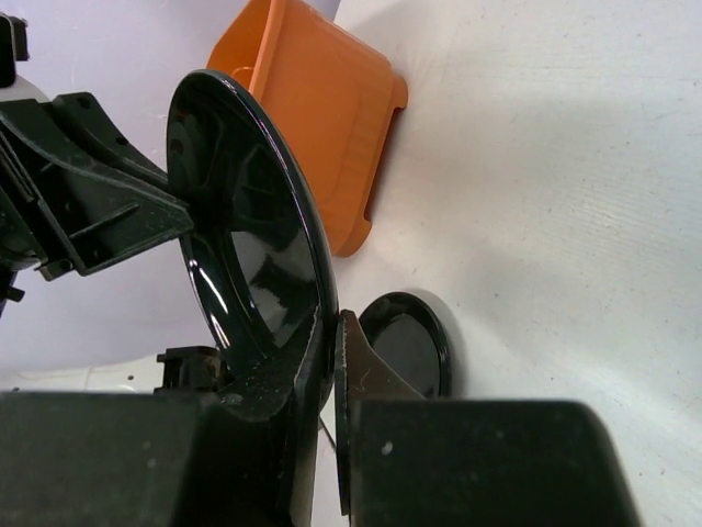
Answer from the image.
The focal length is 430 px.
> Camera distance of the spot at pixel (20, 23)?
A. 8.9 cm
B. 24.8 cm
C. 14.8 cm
B
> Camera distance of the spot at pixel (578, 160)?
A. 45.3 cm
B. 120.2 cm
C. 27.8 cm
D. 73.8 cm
C
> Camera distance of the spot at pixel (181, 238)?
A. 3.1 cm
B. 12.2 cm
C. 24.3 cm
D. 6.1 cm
C
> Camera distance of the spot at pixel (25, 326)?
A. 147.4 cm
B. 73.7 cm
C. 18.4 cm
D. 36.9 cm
B
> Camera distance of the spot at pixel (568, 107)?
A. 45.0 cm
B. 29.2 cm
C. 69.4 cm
B
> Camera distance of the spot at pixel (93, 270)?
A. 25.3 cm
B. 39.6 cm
A
